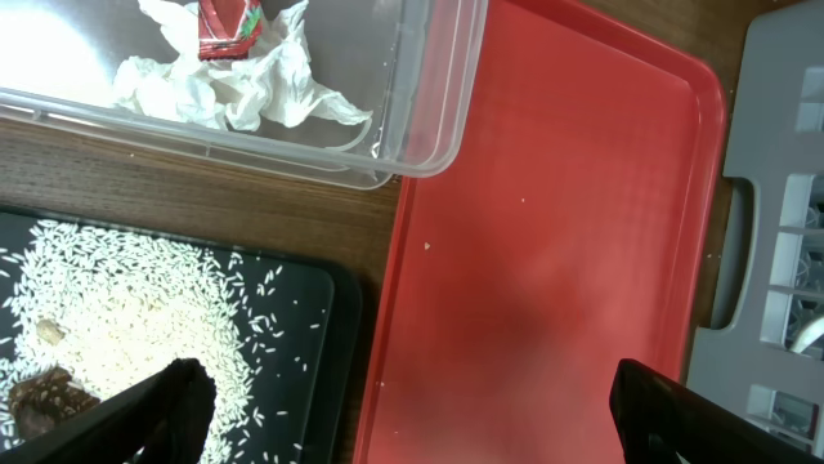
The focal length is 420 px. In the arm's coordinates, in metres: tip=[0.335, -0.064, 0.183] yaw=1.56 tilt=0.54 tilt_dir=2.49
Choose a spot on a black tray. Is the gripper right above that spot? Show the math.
Black tray: at (316, 284)
Spot straight below the gripper: (313, 275)
Gap right in the image ~ 0.002 m
Gap up in the image ~ -0.006 m
Image right, in the arm's axes = (cos(yaw), sin(yaw)) = (cos(1.56), sin(1.56)) = (0.011, 1.000)
Image up, in the arm's axes = (-sin(yaw), cos(yaw)) = (-1.000, 0.011)
Move = gap right * image right + gap up * image up = 0.002 * (0.011, 1.000) + (-0.006) * (-1.000, 0.011) = (0.006, 0.002) m
New position = tip + move = (0.335, -0.064) + (0.006, 0.002) = (0.341, -0.062) m
Distance to move = sqrt(0.006**2 + 0.002**2) = 0.006 m
Lined up (within 0.02 m)? 0.006 < 0.02, so yes
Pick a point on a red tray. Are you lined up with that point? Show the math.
Red tray: at (542, 271)
Spot straight below the gripper: (313, 275)
Gap right in the image ~ 0.183 m
Gap up in the image ~ -0.004 m
Image right, in the arm's axes = (cos(yaw), sin(yaw)) = (cos(1.56), sin(1.56)) = (0.011, 1.000)
Image up, in the arm's axes = (-sin(yaw), cos(yaw)) = (-1.000, 0.011)
Move = gap right * image right + gap up * image up = 0.183 * (0.011, 1.000) + (-0.004) * (-1.000, 0.011) = (0.006, 0.183) m
New position = tip + move = (0.335, -0.064) + (0.006, 0.183) = (0.341, 0.119) m
Distance to move = sqrt(0.006**2 + 0.183**2) = 0.183 m
Lined up (within 0.02 m)? 0.183 >= 0.02, so no
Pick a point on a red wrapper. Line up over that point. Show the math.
Red wrapper: at (238, 19)
Spot straight below the gripper: (313, 275)
Gap right in the image ~ -0.042 m
Gap up in the image ~ 0.134 m
Image right, in the arm's axes = (cos(yaw), sin(yaw)) = (cos(1.56), sin(1.56)) = (0.011, 1.000)
Image up, in the arm's axes = (-sin(yaw), cos(yaw)) = (-1.000, 0.011)
Move = gap right * image right + gap up * image up = -0.042 * (0.011, 1.000) + 0.134 * (-1.000, 0.011) = (-0.134, -0.041) m
New position = tip + move = (0.335, -0.064) + (-0.134, -0.041) = (0.201, -0.105) m
Distance to move = sqrt((-0.134)**2 + (-0.041)**2) = 0.140 m
Lined up before moving (within 0.02 m)? 0.140 >= 0.02, so no
